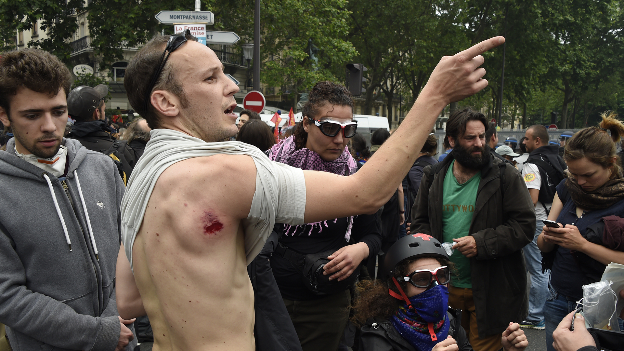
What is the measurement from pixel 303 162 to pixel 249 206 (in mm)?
1745

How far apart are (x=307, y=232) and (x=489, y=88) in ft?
123

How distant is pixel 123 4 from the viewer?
16.3 meters

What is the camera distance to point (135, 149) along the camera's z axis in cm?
464

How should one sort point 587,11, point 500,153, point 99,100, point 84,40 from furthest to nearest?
1. point 84,40
2. point 587,11
3. point 500,153
4. point 99,100

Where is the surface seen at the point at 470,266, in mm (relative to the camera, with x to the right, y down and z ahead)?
(1222, 700, 3402)

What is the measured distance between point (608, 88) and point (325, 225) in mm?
45283

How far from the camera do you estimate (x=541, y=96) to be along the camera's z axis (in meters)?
52.1

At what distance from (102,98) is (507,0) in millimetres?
26182

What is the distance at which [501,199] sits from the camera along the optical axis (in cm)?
344

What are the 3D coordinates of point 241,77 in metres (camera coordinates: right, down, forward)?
(-6.21, -8.63, 39.00)

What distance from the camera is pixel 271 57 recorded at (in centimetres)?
3127

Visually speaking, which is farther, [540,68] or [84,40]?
[84,40]

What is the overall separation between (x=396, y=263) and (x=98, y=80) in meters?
16.4

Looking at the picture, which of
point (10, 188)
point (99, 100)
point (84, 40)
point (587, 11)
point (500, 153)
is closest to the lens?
point (10, 188)

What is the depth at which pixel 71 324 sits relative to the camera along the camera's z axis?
2006mm

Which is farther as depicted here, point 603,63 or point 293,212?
point 603,63

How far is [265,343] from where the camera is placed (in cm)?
187

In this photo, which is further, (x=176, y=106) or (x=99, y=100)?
(x=99, y=100)

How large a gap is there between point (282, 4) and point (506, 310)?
20647 millimetres

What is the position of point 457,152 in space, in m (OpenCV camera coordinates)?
(1.19, -0.19, 3.61)

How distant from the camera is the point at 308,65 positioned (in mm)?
24672

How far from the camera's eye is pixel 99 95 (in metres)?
4.17
